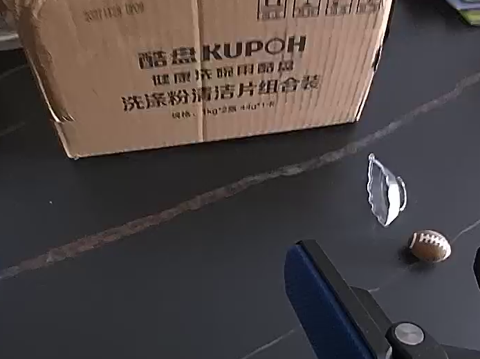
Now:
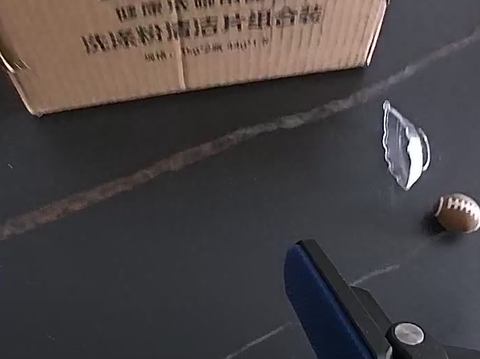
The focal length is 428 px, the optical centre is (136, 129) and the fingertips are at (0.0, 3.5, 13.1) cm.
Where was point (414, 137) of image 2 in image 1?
[393, 183]
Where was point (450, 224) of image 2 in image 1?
[422, 255]
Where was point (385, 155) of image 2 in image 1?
[369, 199]
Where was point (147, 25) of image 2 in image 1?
[177, 90]
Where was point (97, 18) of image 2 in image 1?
[136, 83]
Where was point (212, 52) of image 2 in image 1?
[228, 112]
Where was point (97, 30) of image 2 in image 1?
[136, 92]
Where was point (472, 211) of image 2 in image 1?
[440, 244]
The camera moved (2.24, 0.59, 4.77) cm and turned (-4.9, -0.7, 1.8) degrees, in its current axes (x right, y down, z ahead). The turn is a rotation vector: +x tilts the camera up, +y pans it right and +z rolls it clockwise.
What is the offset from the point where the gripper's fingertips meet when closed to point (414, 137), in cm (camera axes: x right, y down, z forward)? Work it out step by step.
Same point in image 1: (393, 183)
Lens distortion: large, but it mostly cancels out here
Corrected for the turn = (393, 183) rotated by (4.9, 0.7, -1.8) degrees = (400, 138)
Disparity in x = 400 - 414 = -14 px
Pixels from centre = 400 - 136 = 264 px
Depth = (focal length * move right - pixels from centre * move ahead) / disparity = (428 * 2.24 - 264 * 4.77) / (-14) = (958.72 - 1259.28) / (-14) = -300.56 / (-14) = 21.5 cm
Right of the camera: about 16.5 cm
Down from the camera: about 0.4 cm
Offset = (right, down, depth) - fingertips = (16.5, 0.4, 21.5) - (0.0, 3.5, 13.1) = (16.5, -3.1, 8.4) cm
Between the fingers? no
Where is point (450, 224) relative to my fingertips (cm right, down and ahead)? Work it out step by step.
Same point in image 1: (422, 255)
Lens distortion: large, but it mostly cancels out here
Corrected for the turn = (422, 255) rotated by (4.9, 0.7, -1.8) degrees = (427, 208)
Disparity in x = 427 - 450 = -23 px
Pixels from centre = 427 - 136 = 291 px
Depth = (focal length * move right - pixels from centre * move ahead) / disparity = (428 * 2.24 - 291 * 4.77) / (-23) = (958.72 - 1388.07) / (-23) = -429.35 / (-23) = 18.7 cm
Right of the camera: about 17.5 cm
Down from the camera: about 5.3 cm
Offset = (right, down, depth) - fingertips = (17.5, 5.3, 18.7) - (0.0, 3.5, 13.1) = (17.5, 1.8, 5.6) cm
Between the fingers? no
